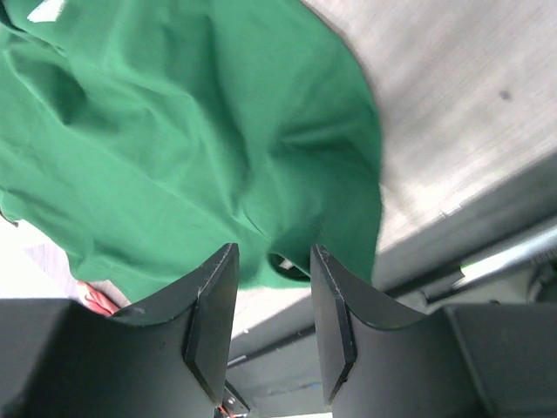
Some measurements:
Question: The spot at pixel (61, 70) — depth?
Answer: I'd estimate 12.9 inches.

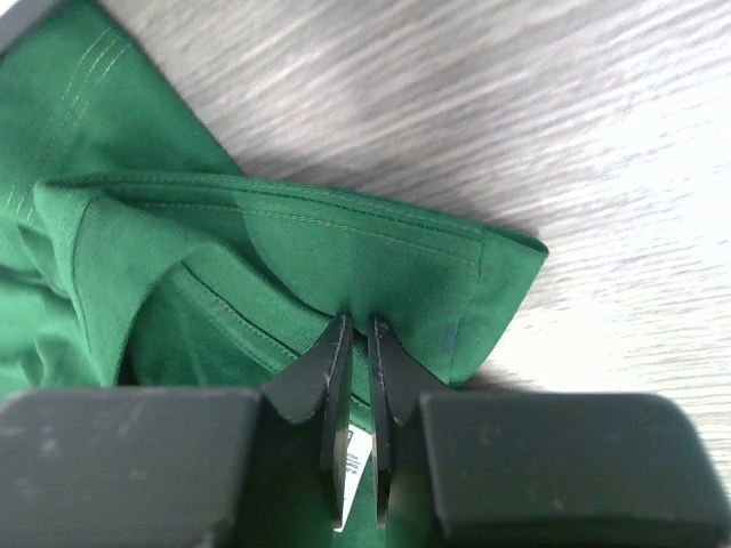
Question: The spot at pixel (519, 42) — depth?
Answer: I'd estimate 4.0 inches.

